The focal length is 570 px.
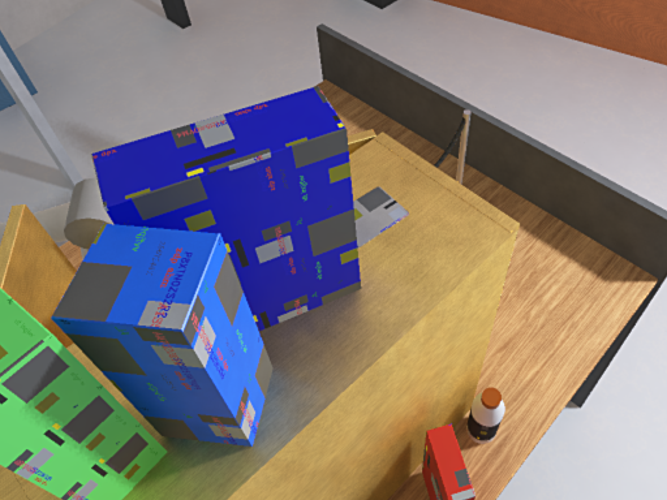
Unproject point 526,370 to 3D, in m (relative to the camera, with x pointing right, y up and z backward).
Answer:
(0.353, -0.219, -1.017)

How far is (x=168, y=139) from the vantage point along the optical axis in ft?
1.327

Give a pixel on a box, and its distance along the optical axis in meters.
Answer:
(171, 331), 0.330 meters

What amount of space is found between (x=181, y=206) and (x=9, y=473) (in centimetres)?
27.4

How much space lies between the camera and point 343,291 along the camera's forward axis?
1.811ft

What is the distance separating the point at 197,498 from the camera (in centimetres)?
46.4

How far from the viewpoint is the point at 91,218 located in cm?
76.1

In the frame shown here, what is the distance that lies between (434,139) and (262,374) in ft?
3.302

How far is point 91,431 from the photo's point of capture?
398 millimetres

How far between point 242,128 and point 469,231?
28.6cm

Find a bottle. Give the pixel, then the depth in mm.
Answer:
(485, 416), 869 mm

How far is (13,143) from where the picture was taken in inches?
100.34

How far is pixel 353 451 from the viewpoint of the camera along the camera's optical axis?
0.628 meters

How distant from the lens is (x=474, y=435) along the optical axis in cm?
93.5

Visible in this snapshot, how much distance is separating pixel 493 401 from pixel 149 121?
2.154 meters

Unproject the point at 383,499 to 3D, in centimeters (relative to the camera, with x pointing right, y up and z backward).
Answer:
(8.0, -38.2, -89.1)
